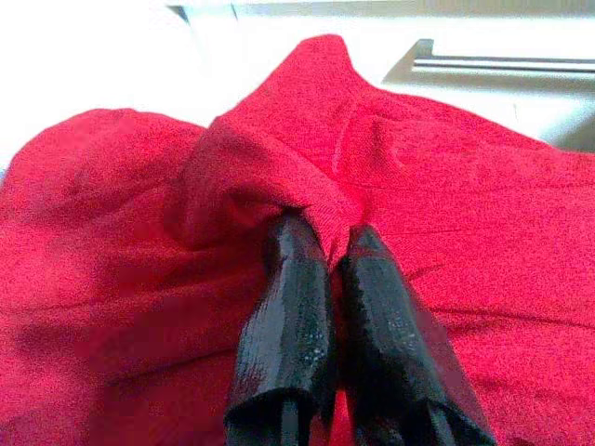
Input: From the point at (513, 428), how far is the point at (111, 47)? [millimeters] Leave out the unit.
Output: 383
Input: From the point at (17, 369), how far is the point at (298, 69)? [millimeters] Leave out the unit.
Output: 121
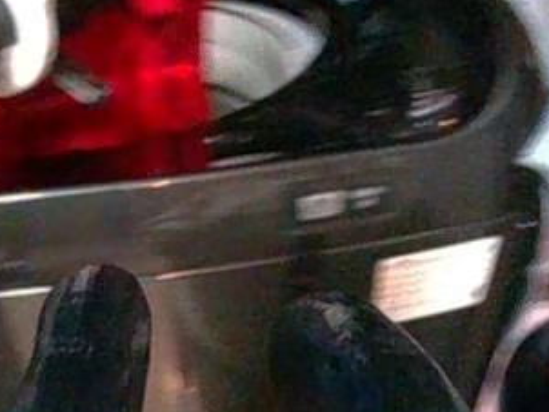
Input: From the point at (166, 242), how far is the point at (291, 198)? [millimeters] Leave out the unit.
Output: 59
Input: From the point at (335, 147), how far is the point at (497, 57)? [millimeters] Leave out the unit.
Output: 91
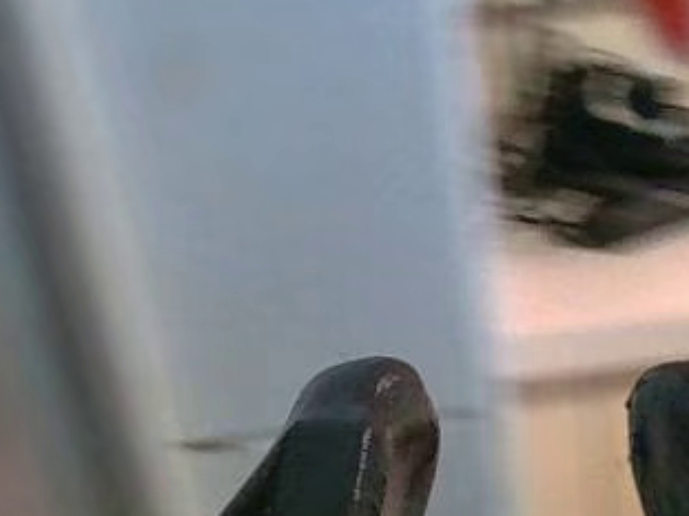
Input: From the point at (196, 140), how far is the point at (433, 311)? [millimeters] Leave out the unit.
Output: 109
Input: From the point at (340, 171), how far is the point at (344, 295)? [millimeters] Leave out the unit.
Output: 49
